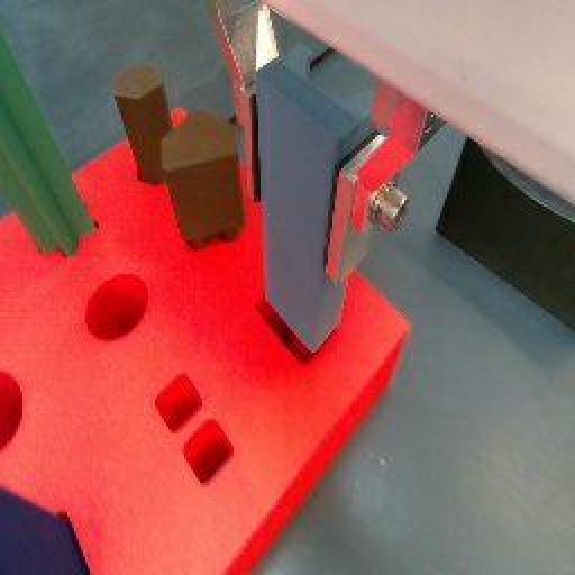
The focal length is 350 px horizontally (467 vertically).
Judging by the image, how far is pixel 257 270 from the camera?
211mm

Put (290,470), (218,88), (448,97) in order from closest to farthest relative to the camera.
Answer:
1. (448,97)
2. (290,470)
3. (218,88)

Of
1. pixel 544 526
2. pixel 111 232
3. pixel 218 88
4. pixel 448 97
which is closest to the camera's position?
pixel 448 97

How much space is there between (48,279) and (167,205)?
0.080 meters

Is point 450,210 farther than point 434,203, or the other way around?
point 434,203

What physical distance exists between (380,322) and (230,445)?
0.303ft

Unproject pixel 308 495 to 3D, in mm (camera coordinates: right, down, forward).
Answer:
(16, 88, 199)

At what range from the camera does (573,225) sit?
0.701 ft

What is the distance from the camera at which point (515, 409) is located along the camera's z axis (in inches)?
8.59

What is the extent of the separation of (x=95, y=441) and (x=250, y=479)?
7.6 cm

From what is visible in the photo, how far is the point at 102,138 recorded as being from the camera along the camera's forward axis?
297mm

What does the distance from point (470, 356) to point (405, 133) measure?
0.183 m

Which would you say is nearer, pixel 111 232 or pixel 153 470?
pixel 153 470

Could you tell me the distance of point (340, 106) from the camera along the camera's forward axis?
0.112m

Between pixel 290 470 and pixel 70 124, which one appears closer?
pixel 290 470

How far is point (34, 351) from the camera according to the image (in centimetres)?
19.0

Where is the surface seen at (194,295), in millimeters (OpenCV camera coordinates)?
(-50, 2, 204)

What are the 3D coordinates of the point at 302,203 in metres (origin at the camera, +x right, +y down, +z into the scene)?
(0.008, -0.024, 0.130)

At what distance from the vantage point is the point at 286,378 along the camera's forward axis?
0.584 feet

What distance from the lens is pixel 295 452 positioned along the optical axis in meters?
0.161

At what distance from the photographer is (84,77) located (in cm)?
29.0

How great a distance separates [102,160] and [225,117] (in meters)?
0.133

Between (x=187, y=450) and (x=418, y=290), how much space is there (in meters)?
0.185
